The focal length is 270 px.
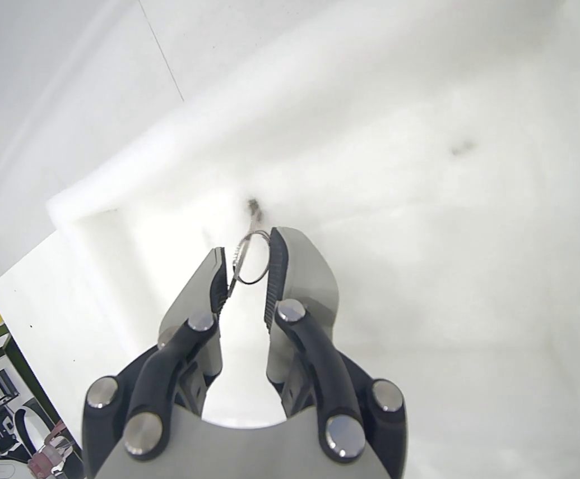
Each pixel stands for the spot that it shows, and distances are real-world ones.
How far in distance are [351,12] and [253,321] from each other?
16.5 centimetres

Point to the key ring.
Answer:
(239, 249)

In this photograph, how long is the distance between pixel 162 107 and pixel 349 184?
892 millimetres

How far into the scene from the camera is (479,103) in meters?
0.102

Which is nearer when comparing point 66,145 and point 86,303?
point 86,303

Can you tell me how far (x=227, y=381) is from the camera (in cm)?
20.7

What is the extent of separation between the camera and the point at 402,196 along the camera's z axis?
4.58 inches

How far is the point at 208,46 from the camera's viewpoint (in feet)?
2.362

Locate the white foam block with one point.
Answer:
[141,233]

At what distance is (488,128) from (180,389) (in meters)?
0.135

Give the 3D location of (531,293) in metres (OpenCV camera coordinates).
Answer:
(0.104, 0.023, 0.118)

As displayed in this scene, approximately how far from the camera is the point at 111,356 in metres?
0.261

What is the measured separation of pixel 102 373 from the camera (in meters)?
0.280

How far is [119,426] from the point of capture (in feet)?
0.185

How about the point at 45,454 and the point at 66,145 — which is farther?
the point at 66,145

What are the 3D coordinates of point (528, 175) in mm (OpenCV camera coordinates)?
(87, -23, 103)

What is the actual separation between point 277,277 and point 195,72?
860mm

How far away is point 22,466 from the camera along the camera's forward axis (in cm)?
137.9

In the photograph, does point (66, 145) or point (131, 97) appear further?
point (66, 145)
